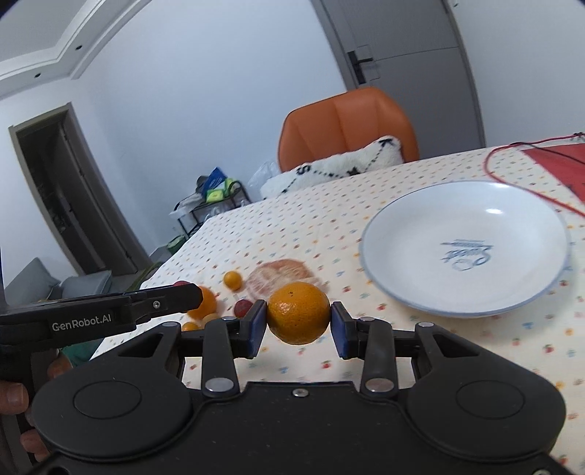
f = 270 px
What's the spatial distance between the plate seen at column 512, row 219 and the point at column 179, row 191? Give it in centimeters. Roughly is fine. 251 centimeters
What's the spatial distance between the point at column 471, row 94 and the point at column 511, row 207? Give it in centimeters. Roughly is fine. 175 centimeters
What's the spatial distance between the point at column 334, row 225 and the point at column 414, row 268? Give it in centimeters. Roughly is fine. 16 centimeters
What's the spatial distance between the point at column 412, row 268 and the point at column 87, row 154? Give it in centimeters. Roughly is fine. 300 centimeters
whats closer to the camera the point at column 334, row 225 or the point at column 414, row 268 The point at column 414, row 268
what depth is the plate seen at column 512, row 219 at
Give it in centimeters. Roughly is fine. 22 centimeters
